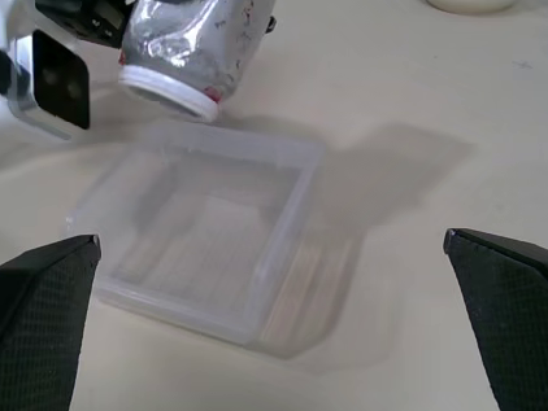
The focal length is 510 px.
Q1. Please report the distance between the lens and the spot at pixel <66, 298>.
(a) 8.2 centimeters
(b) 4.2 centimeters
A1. a

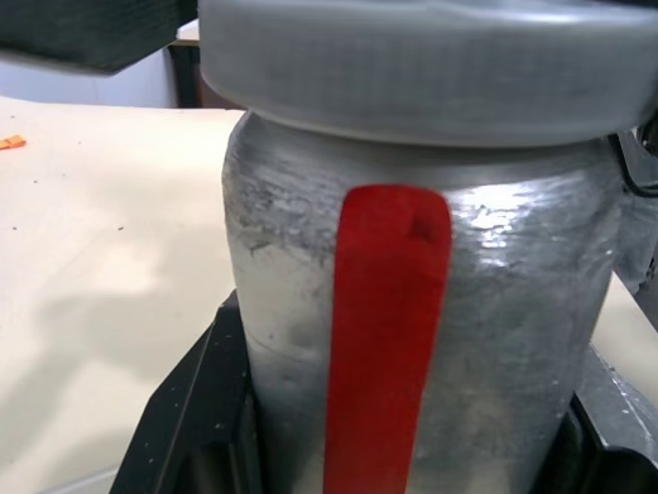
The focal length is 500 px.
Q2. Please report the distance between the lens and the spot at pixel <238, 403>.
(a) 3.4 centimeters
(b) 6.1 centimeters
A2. b

